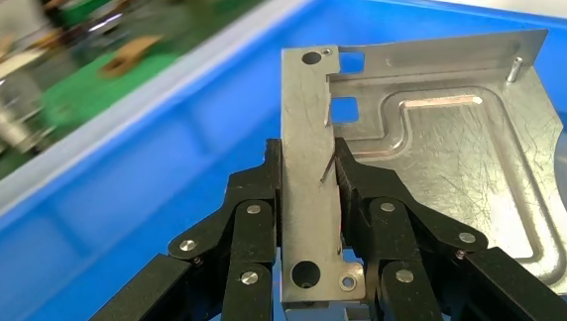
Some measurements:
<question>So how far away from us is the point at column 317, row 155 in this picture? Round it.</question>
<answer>about 0.16 m</answer>
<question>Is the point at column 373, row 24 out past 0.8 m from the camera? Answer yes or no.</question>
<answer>no</answer>
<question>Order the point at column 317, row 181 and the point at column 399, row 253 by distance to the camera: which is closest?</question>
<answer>the point at column 399, row 253</answer>
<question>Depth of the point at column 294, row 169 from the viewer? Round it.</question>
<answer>about 0.16 m</answer>
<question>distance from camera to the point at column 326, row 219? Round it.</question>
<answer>about 0.15 m</answer>
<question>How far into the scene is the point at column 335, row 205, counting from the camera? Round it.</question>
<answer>about 0.15 m</answer>
